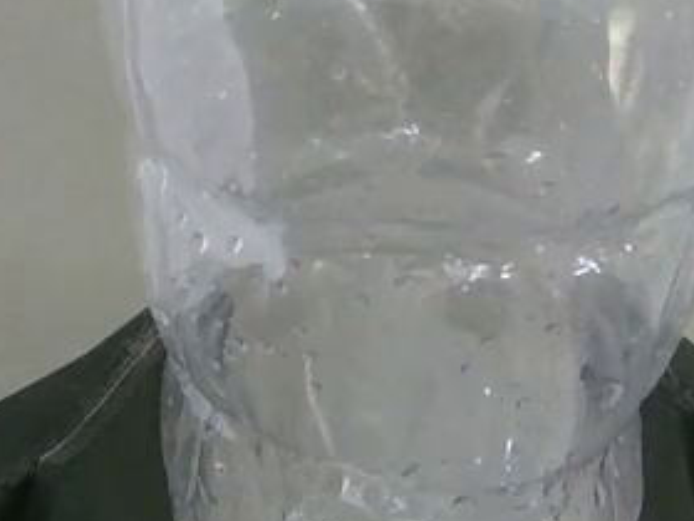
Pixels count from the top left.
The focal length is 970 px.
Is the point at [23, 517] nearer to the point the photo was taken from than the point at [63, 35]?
Yep
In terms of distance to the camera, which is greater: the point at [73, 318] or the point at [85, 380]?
The more distant is the point at [73, 318].
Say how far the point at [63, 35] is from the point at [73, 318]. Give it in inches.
4.1 inches
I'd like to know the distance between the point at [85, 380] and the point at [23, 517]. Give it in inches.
1.2 inches
